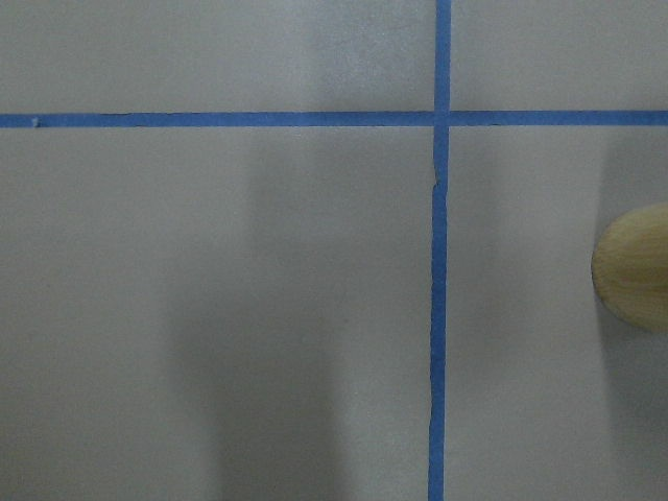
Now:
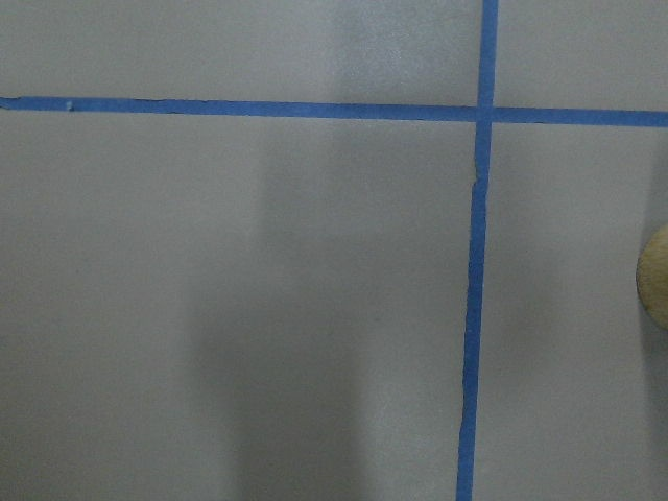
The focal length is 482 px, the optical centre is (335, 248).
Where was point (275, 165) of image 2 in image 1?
[241, 174]
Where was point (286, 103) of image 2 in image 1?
[249, 113]
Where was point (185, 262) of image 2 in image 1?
[156, 272]
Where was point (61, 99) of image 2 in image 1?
[25, 116]
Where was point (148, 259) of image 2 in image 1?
[119, 270]
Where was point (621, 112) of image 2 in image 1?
[571, 112]
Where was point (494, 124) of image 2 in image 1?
[451, 128]
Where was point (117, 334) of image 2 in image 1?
[91, 346]
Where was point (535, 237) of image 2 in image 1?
[495, 235]
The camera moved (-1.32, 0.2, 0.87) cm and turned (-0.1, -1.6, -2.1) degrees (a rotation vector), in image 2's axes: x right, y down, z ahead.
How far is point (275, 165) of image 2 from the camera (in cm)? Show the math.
Match in image 1: (241, 174)
Lens distortion: small
Corrected for the turn = (241, 174) rotated by (0.1, 1.6, 2.1) degrees = (258, 170)
Parallax in x = 258 - 275 = -17 px
Pixels from centre = 258 - 335 = -77 px
Depth = (focal length * move right - pixels from centre * move ahead) / parallax = (482 * (-1.32) - (-77) * 0.87) / (-17) = (-636.24 - (-66.99)) / (-17) = -569.25 / (-17) = 33.5 cm
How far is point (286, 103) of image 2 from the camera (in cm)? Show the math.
Match in image 1: (249, 113)
Lens distortion: small
Corrected for the turn = (249, 113) rotated by (0.1, 1.6, 2.1) degrees = (268, 110)
Parallax in x = 268 - 286 = -18 px
Pixels from centre = 268 - 335 = -67 px
Depth = (focal length * move right - pixels from centre * move ahead) / parallax = (482 * (-1.32) - (-67) * 0.87) / (-18) = (-636.24 - (-58.29)) / (-18) = -577.95 / (-18) = 32.1 cm
